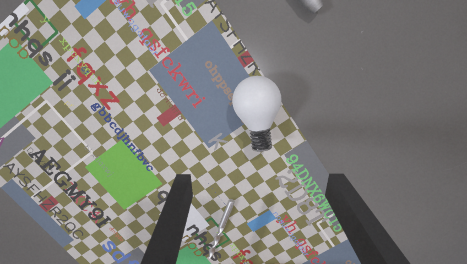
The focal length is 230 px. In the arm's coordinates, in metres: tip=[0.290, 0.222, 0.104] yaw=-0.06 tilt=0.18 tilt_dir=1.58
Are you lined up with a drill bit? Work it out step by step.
Drill bit: at (221, 226)
Where the gripper would land: (250, 140)
Gap right in the image ~ -0.023 m
Gap up in the image ~ -0.068 m
Image right, in the arm's axes = (cos(yaw), sin(yaw)) = (cos(-0.06), sin(-0.06)) = (0.998, -0.060)
Image up, in the arm's axes = (-sin(yaw), cos(yaw)) = (0.060, 0.998)
Move = gap right * image right + gap up * image up = -0.023 * (0.998, -0.060) + (-0.068) * (0.060, 0.998) = (-0.027, -0.066) m
Goal = tip + move = (0.290, 0.222) + (-0.027, -0.066) = (0.263, 0.156) m
Distance to move = sqrt((-0.027)**2 + (-0.066)**2) = 0.071 m
Lined up (within 0.02 m)? 0.071 >= 0.02, so no
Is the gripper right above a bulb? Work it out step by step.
Bulb: at (258, 109)
Where the gripper would land: (250, 140)
Gap right in the image ~ 0.002 m
Gap up in the image ~ 0.027 m
Image right, in the arm's axes = (cos(yaw), sin(yaw)) = (cos(-0.06), sin(-0.06)) = (0.998, -0.060)
Image up, in the arm's axes = (-sin(yaw), cos(yaw)) = (0.060, 0.998)
Move = gap right * image right + gap up * image up = 0.002 * (0.998, -0.060) + 0.027 * (0.060, 0.998) = (0.004, 0.027) m
Goal = tip + move = (0.290, 0.222) + (0.004, 0.027) = (0.294, 0.249) m
Distance to move = sqrt(0.004**2 + 0.027**2) = 0.027 m
Lined up (within 0.02 m)? 0.027 >= 0.02, so no
